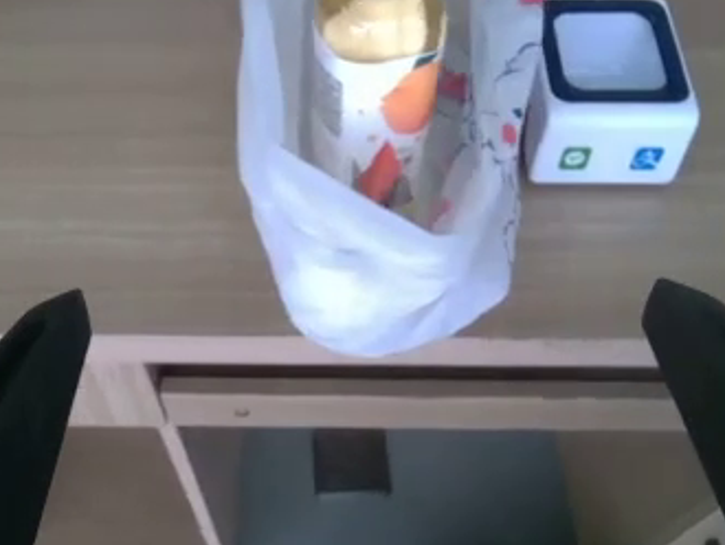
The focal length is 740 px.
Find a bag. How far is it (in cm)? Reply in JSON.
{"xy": [387, 282], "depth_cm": 33.2}
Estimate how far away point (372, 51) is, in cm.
34.5
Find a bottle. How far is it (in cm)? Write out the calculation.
Position in the image: (381, 20)
Opposite edges: (314, 72), (435, 77)
Apparent span = sqrt((435 - 314)**2 + (77 - 72)**2) = 121 px
True span ~ 6.0 cm
Distance = focal length * true span / apparent span = 740 * 6.0 / 121 = 36.7 cm
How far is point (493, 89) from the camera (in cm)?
36.2
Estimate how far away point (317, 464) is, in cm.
111.4
